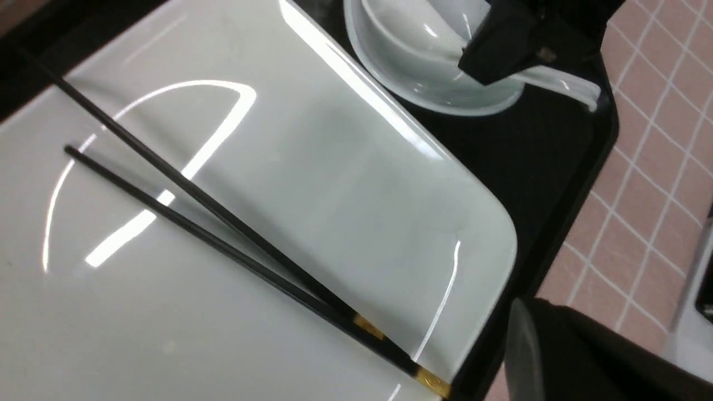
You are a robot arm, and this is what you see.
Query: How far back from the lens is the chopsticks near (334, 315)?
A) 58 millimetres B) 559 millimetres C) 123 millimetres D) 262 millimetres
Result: D) 262 millimetres
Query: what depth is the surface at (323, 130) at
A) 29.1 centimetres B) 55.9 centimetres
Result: A) 29.1 centimetres
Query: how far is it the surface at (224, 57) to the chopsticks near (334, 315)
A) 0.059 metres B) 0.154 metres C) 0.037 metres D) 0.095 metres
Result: B) 0.154 metres
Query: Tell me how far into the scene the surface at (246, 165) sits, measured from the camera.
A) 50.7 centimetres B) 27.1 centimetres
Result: B) 27.1 centimetres
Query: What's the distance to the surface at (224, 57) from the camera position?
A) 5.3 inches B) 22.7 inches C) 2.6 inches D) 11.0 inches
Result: D) 11.0 inches
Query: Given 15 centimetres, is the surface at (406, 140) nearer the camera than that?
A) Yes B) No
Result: B) No
